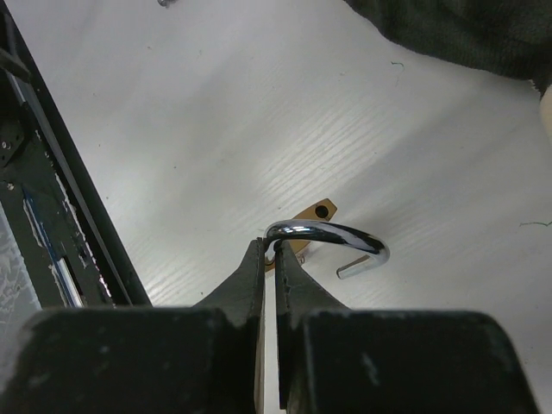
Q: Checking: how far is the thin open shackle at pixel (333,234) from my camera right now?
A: 4.1 inches.
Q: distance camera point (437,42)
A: Its depth is about 7.5 inches.
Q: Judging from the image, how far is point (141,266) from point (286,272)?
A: That's roughly 11.0 inches.
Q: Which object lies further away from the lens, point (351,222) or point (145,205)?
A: Point (145,205), I'd say.
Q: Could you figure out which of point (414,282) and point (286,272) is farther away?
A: Farther: point (414,282)
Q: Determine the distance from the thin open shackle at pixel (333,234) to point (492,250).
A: approx 6.2 inches
